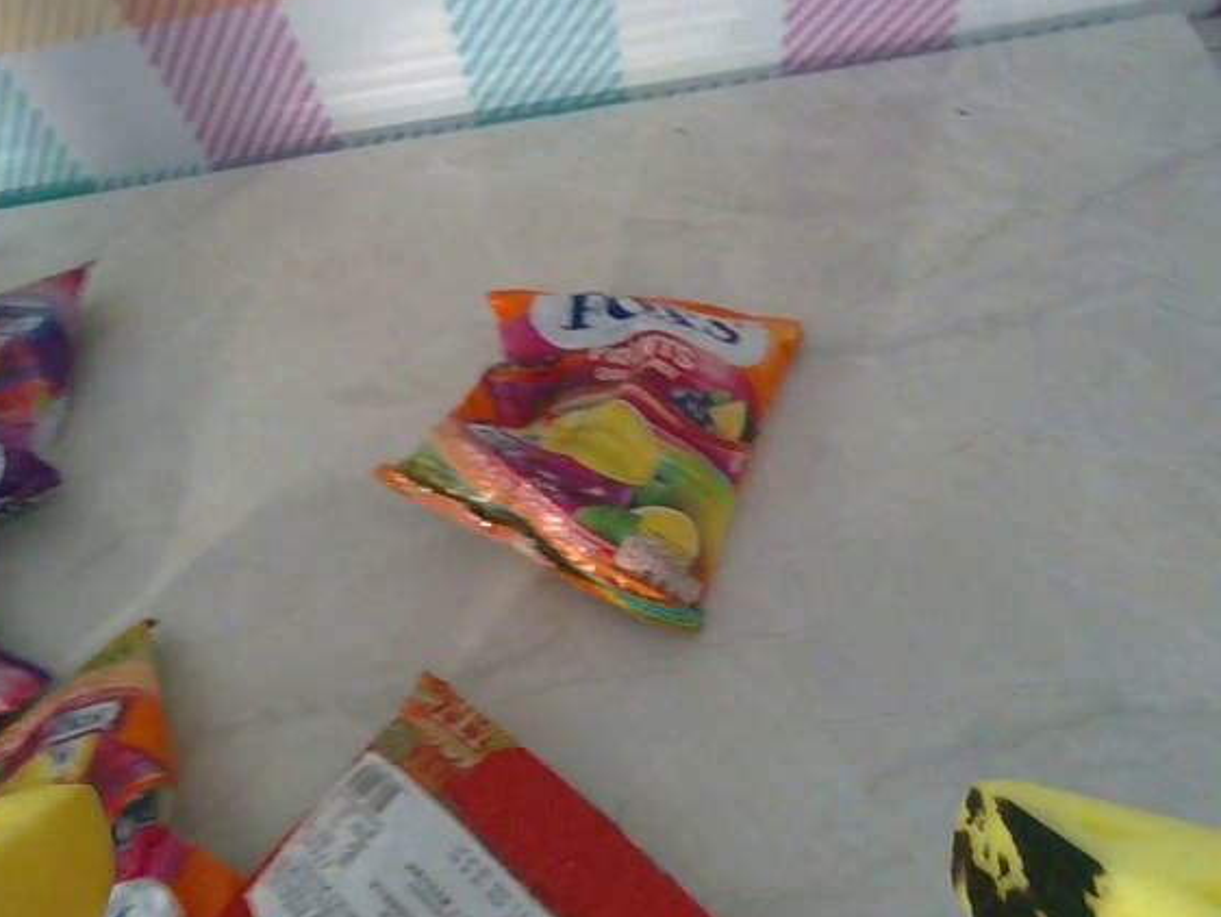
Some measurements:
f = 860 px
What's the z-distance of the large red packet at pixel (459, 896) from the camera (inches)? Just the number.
9.8
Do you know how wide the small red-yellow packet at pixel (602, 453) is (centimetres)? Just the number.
11.3
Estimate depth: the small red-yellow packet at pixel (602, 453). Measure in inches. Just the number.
11.9
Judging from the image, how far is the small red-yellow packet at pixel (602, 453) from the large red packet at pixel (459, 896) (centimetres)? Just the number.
15.1
